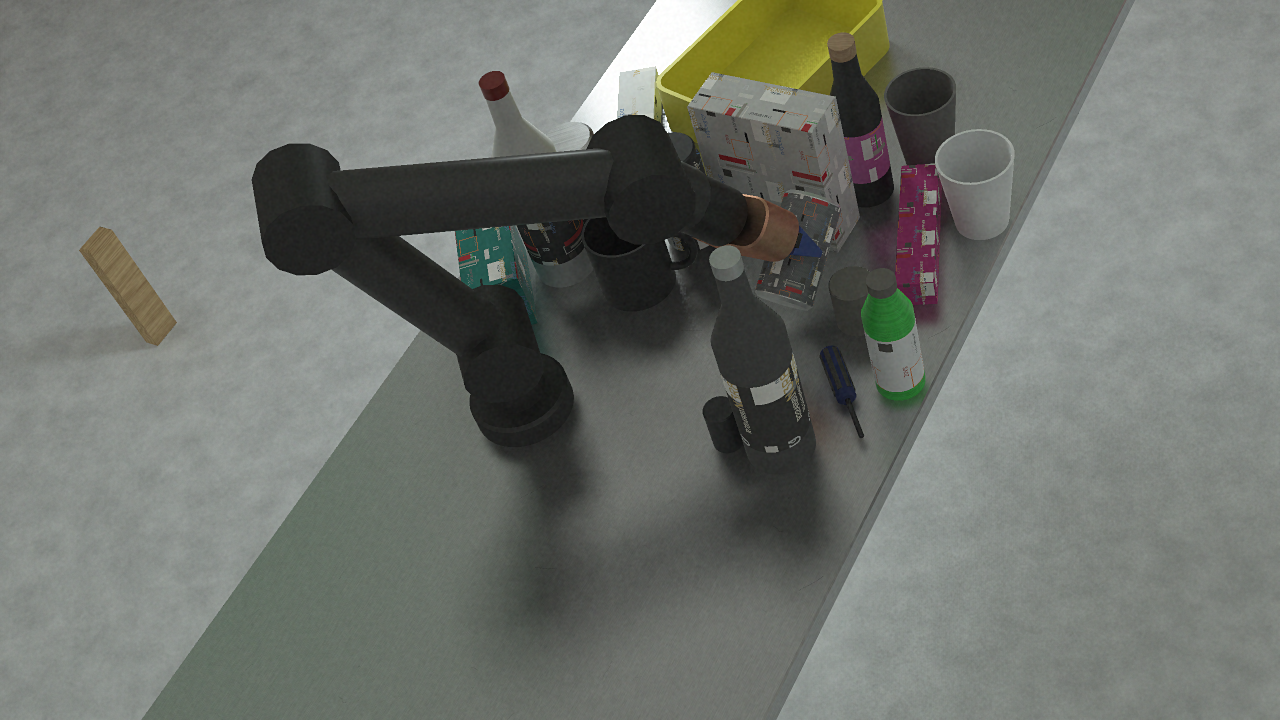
What's the range from the camera to the mug at pixel (632, 270)? Give it in cm. Just the number.

188

For this image, is the camera closer to the bottle at pixel (759, 372) or not, when compared with the box at pixel (919, 233)? True or false?

True

what is distance of the cup at pixel (919, 101) to the camera
Give it in cm. Just the number.

195

For my depth test, please say which of point (902, 178) and point (483, 704) is the farther object.

point (902, 178)

Estimate, in the real 3D scene, the distance from the mug at pixel (632, 270) to point (711, 364). Give it in cm. Just the number.

14

Find the distance between point (453, 613) and the camera. Give it in cm. Just the number.

172

